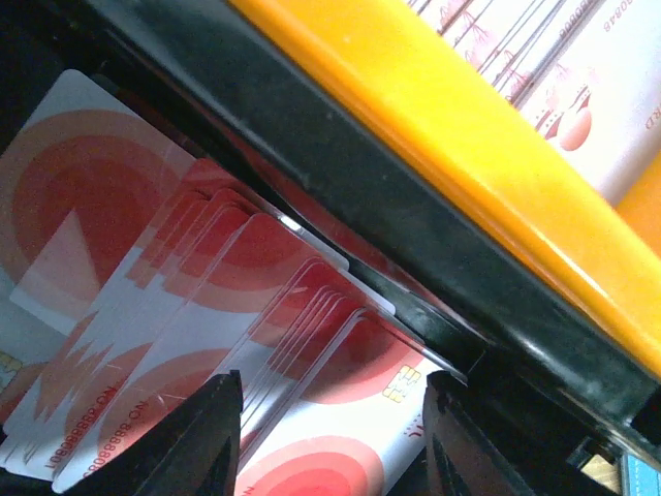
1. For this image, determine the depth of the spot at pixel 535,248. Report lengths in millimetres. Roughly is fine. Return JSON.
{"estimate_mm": 49}
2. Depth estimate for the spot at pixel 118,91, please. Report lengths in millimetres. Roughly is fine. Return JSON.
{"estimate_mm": 90}
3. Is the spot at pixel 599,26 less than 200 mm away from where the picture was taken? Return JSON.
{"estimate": true}
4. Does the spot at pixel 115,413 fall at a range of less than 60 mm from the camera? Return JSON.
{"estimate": false}
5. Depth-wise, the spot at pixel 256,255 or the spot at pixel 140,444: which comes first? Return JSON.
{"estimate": "spot at pixel 140,444"}
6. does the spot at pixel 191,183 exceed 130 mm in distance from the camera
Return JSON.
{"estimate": false}
